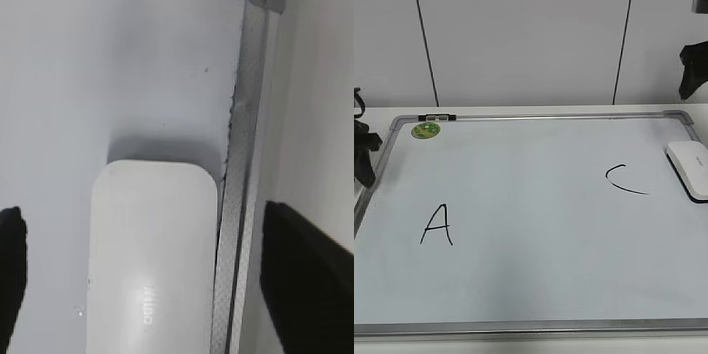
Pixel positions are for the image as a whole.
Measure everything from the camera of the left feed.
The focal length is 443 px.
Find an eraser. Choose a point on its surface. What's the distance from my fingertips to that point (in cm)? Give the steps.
Where the fingertips would meet: pixel (141, 235), depth ≈ 12.1 cm
Eraser: pixel (148, 271), depth ≈ 24.6 cm
Forward = object depth - fingertip depth = 24.6 - 12.1 = 12.5 cm
Right of the fingertips ≈ 0.2 cm
Down from the fingertips ≈ 4.6 cm
Straight-line distance = √(forward² + right² + down²) = √(12.5² + 0.2² + 4.6²) = 13.3 cm
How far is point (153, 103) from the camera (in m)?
0.238
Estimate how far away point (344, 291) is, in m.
0.079
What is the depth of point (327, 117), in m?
0.236
